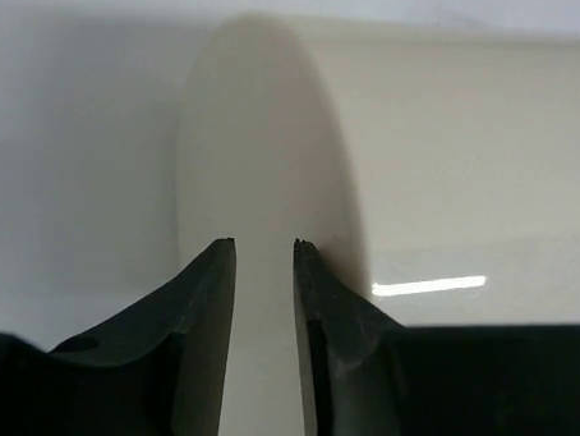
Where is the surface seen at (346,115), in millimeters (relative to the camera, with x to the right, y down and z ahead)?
(16, -29, 139)

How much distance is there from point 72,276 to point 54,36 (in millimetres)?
154

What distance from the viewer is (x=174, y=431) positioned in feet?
0.250

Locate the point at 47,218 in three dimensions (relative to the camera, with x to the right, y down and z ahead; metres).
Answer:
(-0.156, 0.000, 0.319)

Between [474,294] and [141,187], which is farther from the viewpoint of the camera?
[141,187]

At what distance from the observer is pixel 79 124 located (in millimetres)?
314

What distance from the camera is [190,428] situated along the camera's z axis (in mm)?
89

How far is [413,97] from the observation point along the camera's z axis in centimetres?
14.8

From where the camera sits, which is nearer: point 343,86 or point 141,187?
point 343,86

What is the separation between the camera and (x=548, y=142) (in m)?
0.157

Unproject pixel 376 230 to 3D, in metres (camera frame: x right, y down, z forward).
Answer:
(0.022, 0.003, 0.130)

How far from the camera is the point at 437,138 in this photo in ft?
0.473

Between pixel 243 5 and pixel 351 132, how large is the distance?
24.6 centimetres

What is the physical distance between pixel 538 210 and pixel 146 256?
0.887ft

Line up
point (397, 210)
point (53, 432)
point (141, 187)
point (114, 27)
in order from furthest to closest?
point (141, 187) > point (114, 27) > point (397, 210) > point (53, 432)

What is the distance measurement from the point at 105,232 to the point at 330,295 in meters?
0.271

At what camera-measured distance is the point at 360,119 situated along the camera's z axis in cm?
14.0

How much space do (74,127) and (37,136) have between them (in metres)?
0.022

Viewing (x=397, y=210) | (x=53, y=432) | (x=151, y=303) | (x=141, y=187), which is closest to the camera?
(x=53, y=432)

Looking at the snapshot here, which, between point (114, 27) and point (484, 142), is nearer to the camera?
point (484, 142)

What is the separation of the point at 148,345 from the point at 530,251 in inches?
4.51

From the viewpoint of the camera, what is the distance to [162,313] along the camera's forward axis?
91mm

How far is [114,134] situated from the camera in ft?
1.066
